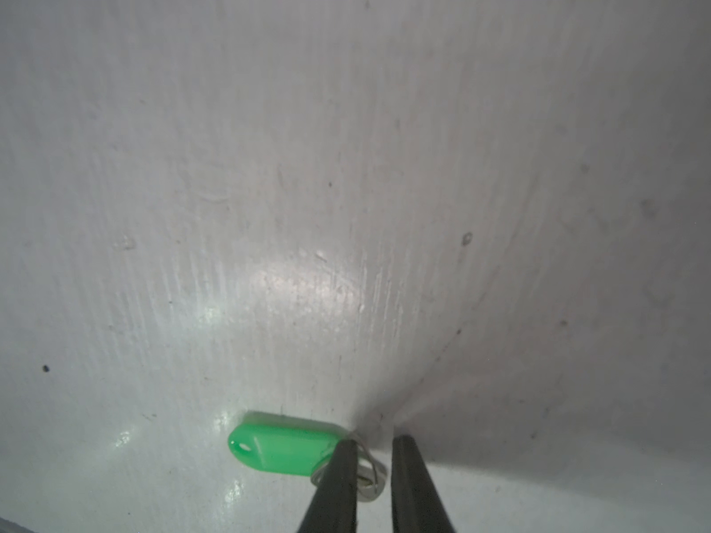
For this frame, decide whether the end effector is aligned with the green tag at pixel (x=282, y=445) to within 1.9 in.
yes
